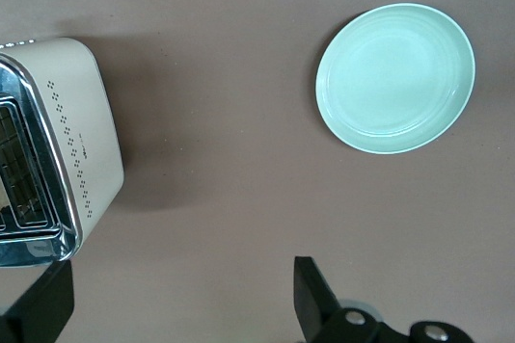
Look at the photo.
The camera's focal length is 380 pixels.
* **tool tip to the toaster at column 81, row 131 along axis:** 11.0 in
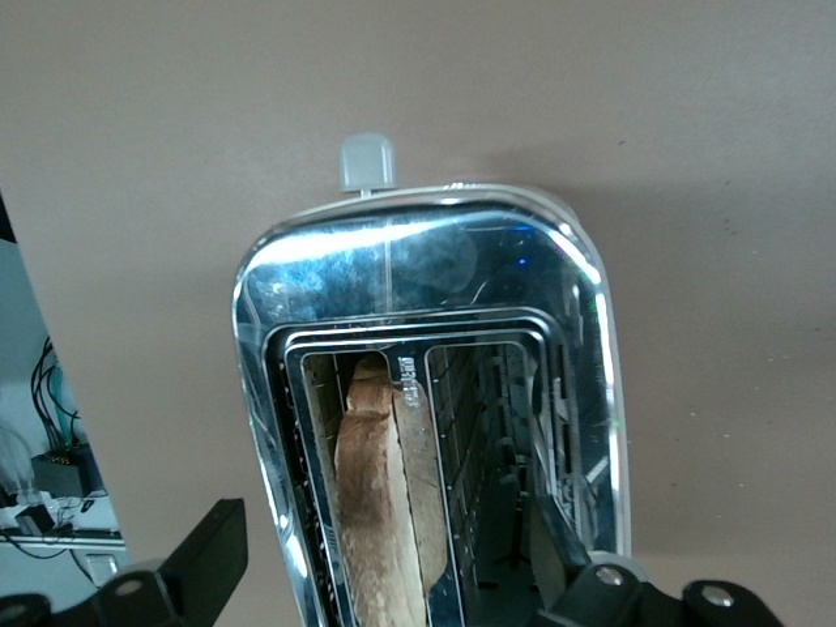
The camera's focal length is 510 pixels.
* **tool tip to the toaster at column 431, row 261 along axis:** 0.8 in
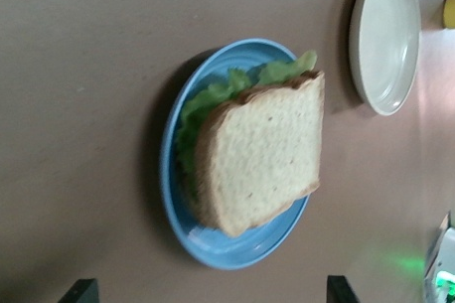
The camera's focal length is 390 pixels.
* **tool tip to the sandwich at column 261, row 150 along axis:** 6.0 in
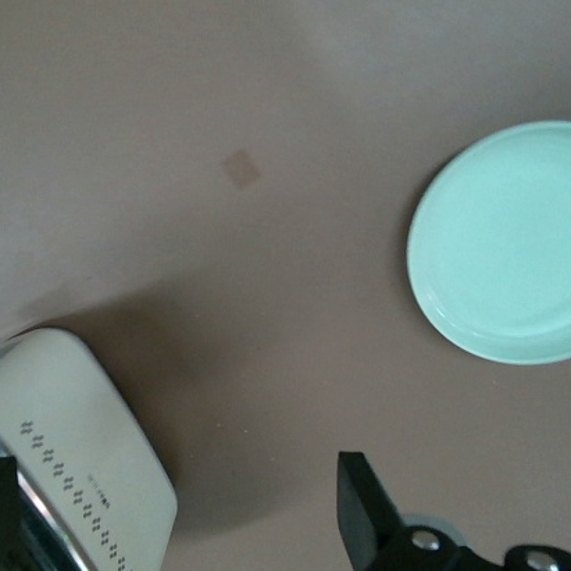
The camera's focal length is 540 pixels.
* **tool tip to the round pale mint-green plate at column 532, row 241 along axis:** 11.3 in
